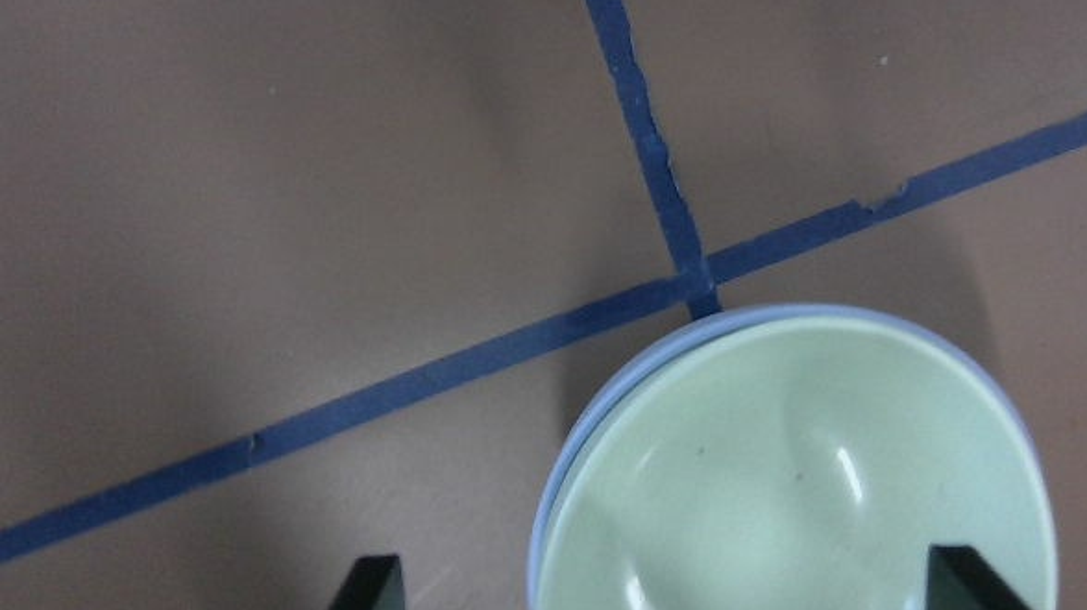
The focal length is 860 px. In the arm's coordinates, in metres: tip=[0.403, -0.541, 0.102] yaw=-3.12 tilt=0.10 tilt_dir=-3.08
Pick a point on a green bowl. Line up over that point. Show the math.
Green bowl: at (745, 520)
Where the gripper would land: (601, 412)
Gap right in the image ≈ 0.043 m
Gap up in the image ≈ -0.035 m
Image right, in the arm's axes = (cos(yaw), sin(yaw)) = (cos(-3.12), sin(-3.12)) = (-1.000, -0.022)
Image up, in the arm's axes = (-sin(yaw), cos(yaw)) = (0.022, -1.000)
Move = gap right * image right + gap up * image up = 0.043 * (-1.000, -0.022) + (-0.035) * (0.022, -1.000) = (-0.044, 0.034) m
Target = tip + move = (0.403, -0.541) + (-0.044, 0.034) = (0.359, -0.507) m
Distance to move = sqrt((-0.044)^2 + 0.034^2) = 0.056 m
Lined up before moving (within 0.02 m)? 0.056 >= 0.02, so no
